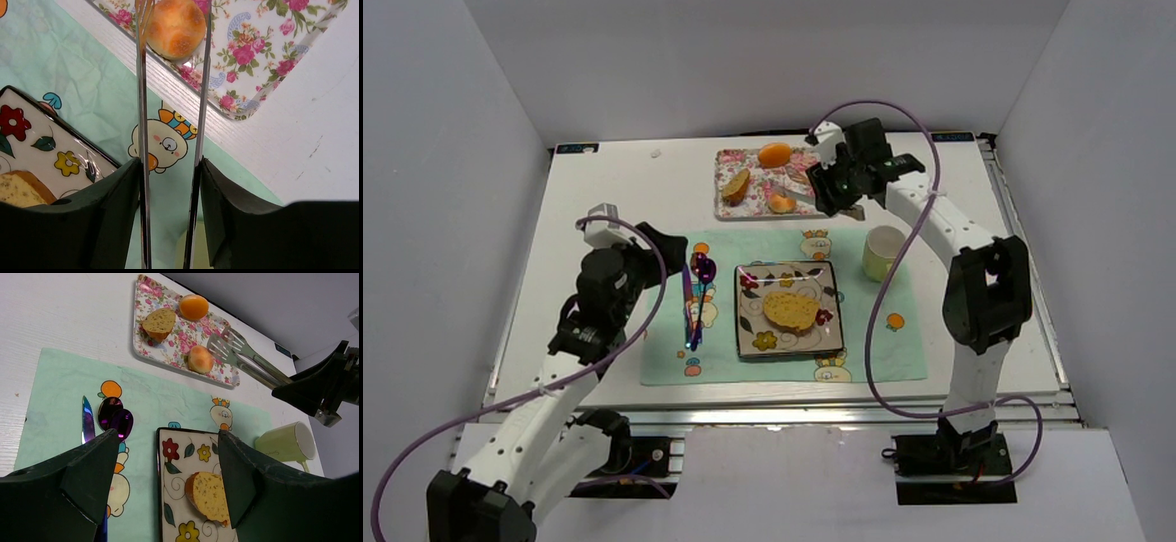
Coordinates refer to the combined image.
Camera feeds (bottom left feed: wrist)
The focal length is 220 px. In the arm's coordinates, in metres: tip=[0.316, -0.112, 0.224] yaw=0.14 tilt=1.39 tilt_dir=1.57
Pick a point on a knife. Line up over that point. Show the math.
Knife: at (87, 421)
Spot straight below the gripper: (83, 475)
Offset right in the image: about -0.008 m
Offset up in the image: about 0.078 m
Image right, in the arm's axes = (cos(yaw), sin(yaw)) = (cos(0.14), sin(0.14)) = (0.990, 0.140)
Image up, in the arm's axes = (-sin(yaw), cos(yaw)) = (-0.140, 0.990)
Move = offset right * image right + offset up * image up = -0.008 * (0.990, 0.140) + 0.078 * (-0.140, 0.990) = (-0.019, 0.076) m
Target = tip + move = (0.316, -0.112) + (-0.019, 0.076) = (0.297, -0.036) m
Distance to move = sqrt((-0.019)^2 + 0.076^2) = 0.078 m
Lined up already (within 0.02 m)? 0.078 >= 0.02, so no
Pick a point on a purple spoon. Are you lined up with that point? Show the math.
Purple spoon: at (115, 417)
Spot straight below the gripper: (83, 475)
Offset right in the image: about 0.026 m
Offset up in the image: about 0.086 m
Image right, in the arm's axes = (cos(yaw), sin(yaw)) = (cos(0.14), sin(0.14)) = (0.990, 0.140)
Image up, in the arm's axes = (-sin(yaw), cos(yaw)) = (-0.140, 0.990)
Move = offset right * image right + offset up * image up = 0.026 * (0.990, 0.140) + 0.086 * (-0.140, 0.990) = (0.014, 0.089) m
Target = tip + move = (0.316, -0.112) + (0.014, 0.089) = (0.330, -0.023) m
Distance to move = sqrt(0.014^2 + 0.089^2) = 0.090 m
Lined up (within 0.02 m)? 0.090 >= 0.02, so no
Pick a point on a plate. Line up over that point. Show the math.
Plate: at (167, 458)
Spot straight below the gripper: (83, 475)
Offset right in the image: about 0.129 m
Offset up in the image: about 0.040 m
Image right, in the arm's axes = (cos(yaw), sin(yaw)) = (cos(0.14), sin(0.14)) = (0.990, 0.140)
Image up, in the arm's axes = (-sin(yaw), cos(yaw)) = (-0.140, 0.990)
Move = offset right * image right + offset up * image up = 0.129 * (0.990, 0.140) + 0.040 * (-0.140, 0.990) = (0.122, 0.058) m
Target = tip + move = (0.316, -0.112) + (0.122, 0.058) = (0.438, -0.054) m
Distance to move = sqrt(0.122^2 + 0.058^2) = 0.135 m
Lined up already (within 0.02 m)? 0.135 >= 0.02, so no
